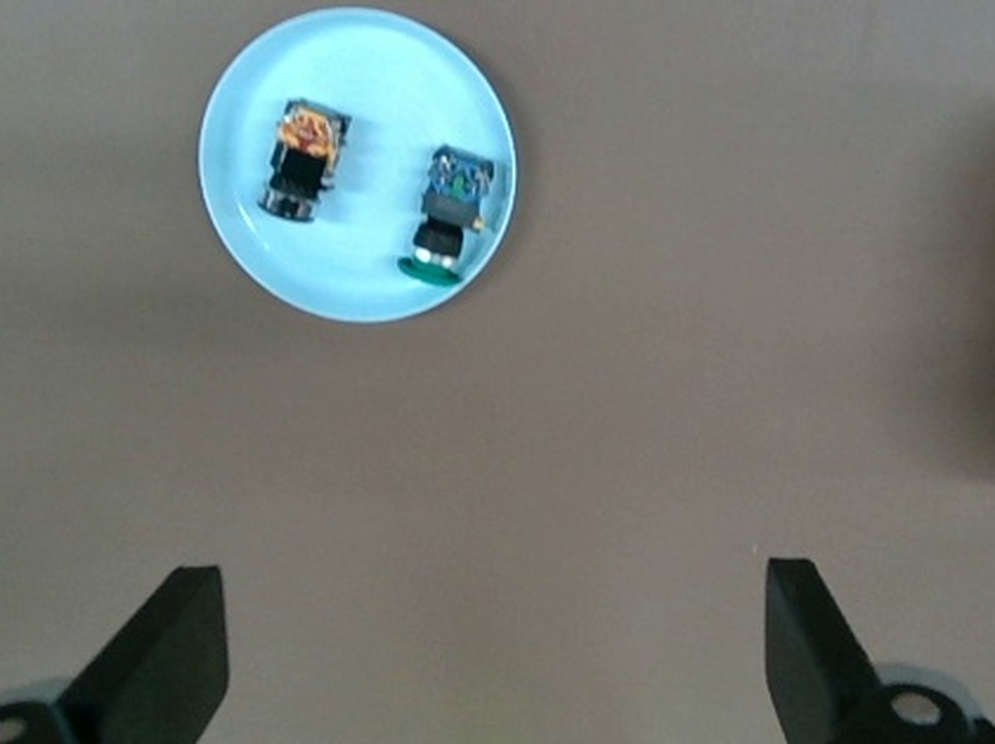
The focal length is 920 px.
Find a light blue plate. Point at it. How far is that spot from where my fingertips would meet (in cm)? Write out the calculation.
Where the fingertips would meet: at (503, 583), depth ≈ 16.4 cm
Light blue plate: at (376, 67), depth ≈ 53.8 cm
Ahead = object depth - fingertip depth = 53.8 - 16.4 = 37.4 cm
Right of the fingertips ≈ -9.8 cm
Down from the fingertips ≈ -16.2 cm
Distance = sqrt(ahead^2 + right^2 + down^2) = sqrt(37.4^2 + (-9.8)^2 + (-16.2)^2) = 41.9 cm
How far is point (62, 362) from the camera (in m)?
0.581
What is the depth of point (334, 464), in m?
0.599
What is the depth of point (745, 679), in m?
0.640
